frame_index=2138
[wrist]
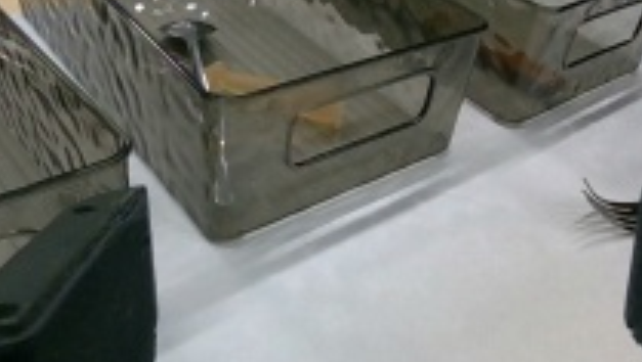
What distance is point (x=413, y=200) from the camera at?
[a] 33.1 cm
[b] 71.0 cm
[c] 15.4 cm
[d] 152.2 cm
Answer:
[a] 33.1 cm
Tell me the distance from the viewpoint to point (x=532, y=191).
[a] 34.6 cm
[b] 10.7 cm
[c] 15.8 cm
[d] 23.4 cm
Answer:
[a] 34.6 cm
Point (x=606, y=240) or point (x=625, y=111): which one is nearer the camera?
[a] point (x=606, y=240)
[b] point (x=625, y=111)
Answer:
[a] point (x=606, y=240)
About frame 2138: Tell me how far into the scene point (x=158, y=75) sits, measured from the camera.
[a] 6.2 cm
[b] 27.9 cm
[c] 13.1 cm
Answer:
[b] 27.9 cm
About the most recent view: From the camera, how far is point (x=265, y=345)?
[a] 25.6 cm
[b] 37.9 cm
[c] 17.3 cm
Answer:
[a] 25.6 cm
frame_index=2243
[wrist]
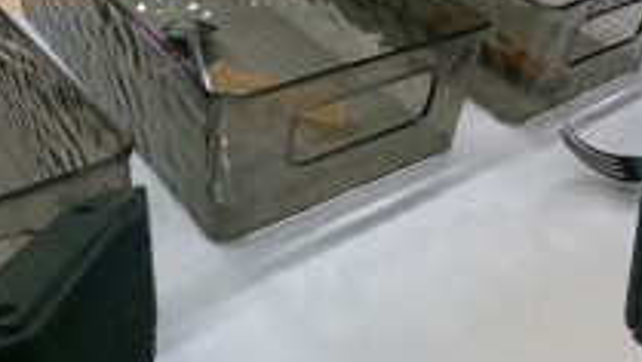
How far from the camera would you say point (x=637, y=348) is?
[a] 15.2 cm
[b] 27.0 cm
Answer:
[b] 27.0 cm
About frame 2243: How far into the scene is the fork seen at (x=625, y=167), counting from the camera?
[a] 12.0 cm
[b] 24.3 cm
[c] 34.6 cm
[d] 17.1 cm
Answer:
[c] 34.6 cm
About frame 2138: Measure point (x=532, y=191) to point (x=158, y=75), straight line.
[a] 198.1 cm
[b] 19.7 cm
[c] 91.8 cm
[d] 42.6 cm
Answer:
[b] 19.7 cm
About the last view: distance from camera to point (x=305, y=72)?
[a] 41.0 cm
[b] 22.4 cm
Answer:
[a] 41.0 cm
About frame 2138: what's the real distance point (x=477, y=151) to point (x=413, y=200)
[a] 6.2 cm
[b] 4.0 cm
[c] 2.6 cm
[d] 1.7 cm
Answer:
[a] 6.2 cm
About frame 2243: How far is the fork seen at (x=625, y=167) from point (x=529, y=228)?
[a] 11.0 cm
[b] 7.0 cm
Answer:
[b] 7.0 cm
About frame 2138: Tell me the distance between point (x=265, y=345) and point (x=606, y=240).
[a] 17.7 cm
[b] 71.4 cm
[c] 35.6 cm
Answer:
[a] 17.7 cm
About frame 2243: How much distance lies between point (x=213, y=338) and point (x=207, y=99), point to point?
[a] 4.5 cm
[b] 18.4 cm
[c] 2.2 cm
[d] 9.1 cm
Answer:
[d] 9.1 cm
